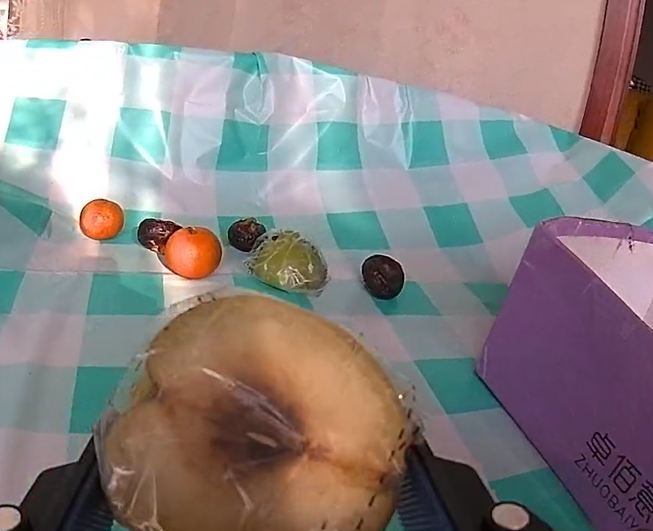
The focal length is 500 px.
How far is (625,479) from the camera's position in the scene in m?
0.214

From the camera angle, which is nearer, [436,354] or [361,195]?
[436,354]

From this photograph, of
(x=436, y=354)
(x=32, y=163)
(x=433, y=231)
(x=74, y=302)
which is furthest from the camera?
(x=433, y=231)

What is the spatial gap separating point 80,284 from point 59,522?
31.6 cm

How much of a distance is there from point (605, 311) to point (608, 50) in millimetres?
700

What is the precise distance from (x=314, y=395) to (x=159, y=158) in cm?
44.4

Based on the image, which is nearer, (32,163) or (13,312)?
(13,312)

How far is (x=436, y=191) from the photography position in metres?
0.569

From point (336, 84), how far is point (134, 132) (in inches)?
9.02

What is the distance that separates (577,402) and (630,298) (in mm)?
231

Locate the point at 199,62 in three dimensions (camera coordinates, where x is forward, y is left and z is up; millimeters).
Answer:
(481, 126, 214)

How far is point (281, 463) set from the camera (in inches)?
3.48

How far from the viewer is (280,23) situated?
1003 millimetres

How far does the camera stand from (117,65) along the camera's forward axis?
45.5cm

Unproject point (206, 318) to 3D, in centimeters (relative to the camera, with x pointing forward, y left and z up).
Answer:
(10.4, 2.5, -1.1)

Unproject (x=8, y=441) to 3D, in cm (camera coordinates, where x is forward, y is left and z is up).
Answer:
(20.8, 16.1, -9.0)

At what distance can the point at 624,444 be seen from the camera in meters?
0.217

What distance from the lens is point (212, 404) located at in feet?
0.304

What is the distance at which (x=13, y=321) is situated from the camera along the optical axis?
0.291 m

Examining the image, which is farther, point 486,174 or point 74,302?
point 486,174

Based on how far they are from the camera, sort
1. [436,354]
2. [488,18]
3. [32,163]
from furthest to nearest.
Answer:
[488,18]
[32,163]
[436,354]

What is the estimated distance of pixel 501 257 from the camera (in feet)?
1.715

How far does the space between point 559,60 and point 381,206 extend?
1.685ft
